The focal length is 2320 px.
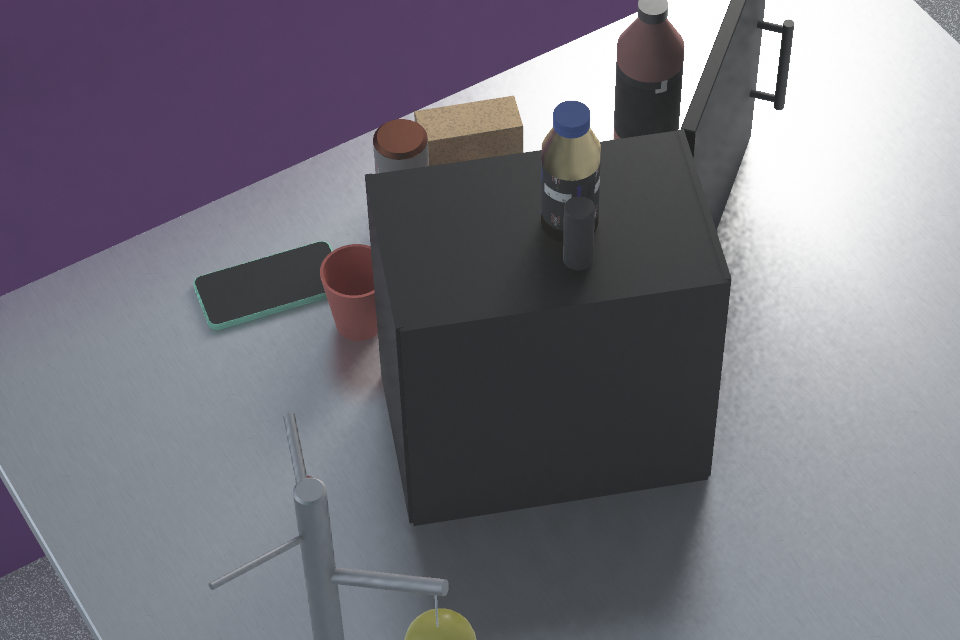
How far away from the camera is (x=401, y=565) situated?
209.5 centimetres

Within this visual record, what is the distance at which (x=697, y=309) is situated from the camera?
1.945 m

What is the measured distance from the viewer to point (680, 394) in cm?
203.5

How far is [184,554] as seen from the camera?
2.106 m

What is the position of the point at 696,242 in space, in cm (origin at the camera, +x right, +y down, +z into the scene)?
(18.2, -6.5, 195.2)

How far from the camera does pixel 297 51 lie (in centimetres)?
270.7

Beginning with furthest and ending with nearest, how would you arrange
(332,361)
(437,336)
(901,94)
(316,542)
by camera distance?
(901,94)
(332,361)
(437,336)
(316,542)

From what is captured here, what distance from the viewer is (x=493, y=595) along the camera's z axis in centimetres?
207.3

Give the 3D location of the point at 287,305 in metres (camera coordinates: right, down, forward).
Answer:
(-0.189, -0.014, 2.276)

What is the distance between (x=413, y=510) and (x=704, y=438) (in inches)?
10.65

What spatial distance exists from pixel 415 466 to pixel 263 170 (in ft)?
2.811

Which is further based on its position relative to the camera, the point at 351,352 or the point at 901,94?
the point at 901,94

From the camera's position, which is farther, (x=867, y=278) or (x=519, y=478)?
(x=867, y=278)

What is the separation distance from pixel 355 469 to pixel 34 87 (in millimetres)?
647

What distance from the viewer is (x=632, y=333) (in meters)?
1.955

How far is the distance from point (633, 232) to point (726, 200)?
0.410 metres

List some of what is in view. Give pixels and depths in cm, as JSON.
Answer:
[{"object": "bottle", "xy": [648, 74], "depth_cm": 230.5}, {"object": "phone", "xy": [262, 286], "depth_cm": 229.1}]

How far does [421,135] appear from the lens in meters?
2.242
